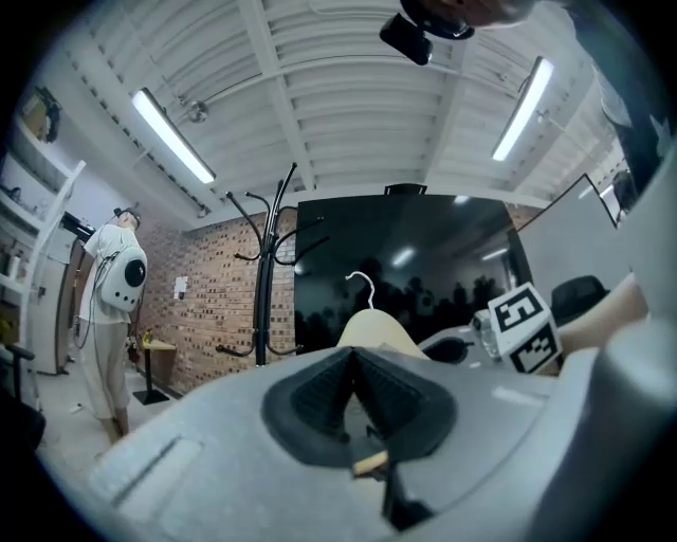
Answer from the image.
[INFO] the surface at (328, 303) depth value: 55 centimeters.
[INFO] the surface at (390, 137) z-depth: 129 centimeters.
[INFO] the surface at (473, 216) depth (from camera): 63 centimeters.
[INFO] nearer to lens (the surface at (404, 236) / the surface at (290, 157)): The surface at (404, 236).
